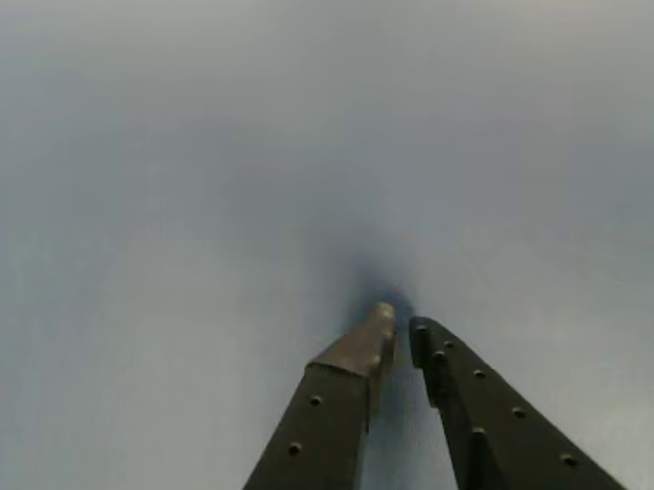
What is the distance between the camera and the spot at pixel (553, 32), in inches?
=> I'd say 5.4 in.
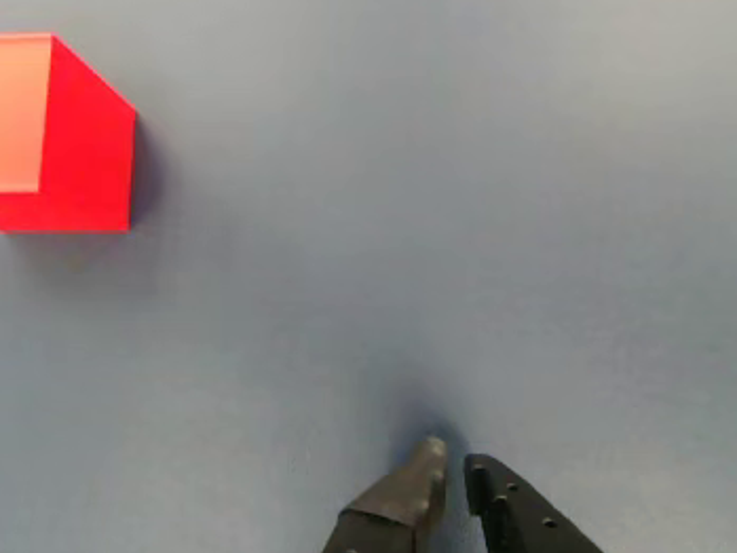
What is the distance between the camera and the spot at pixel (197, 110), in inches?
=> I'd say 6.4 in.
